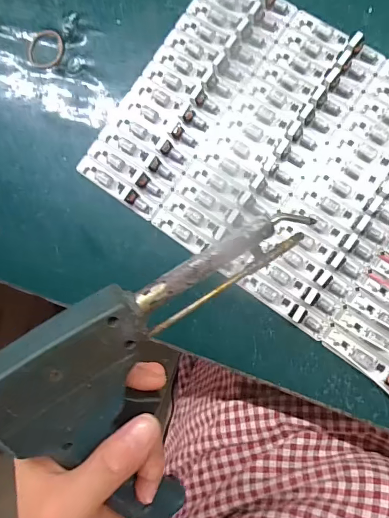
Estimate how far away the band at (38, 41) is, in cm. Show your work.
Edge pixels: (46, 29), (46, 69)
Physical span ≈ 3.3 cm
Span in pixels = 69 − 29 = 40 px
Focal length ≈ 420 px
Depth = focal length × physical span ÷ span in pixels = 420 × 3.3 ÷ 40 = 34.6 cm
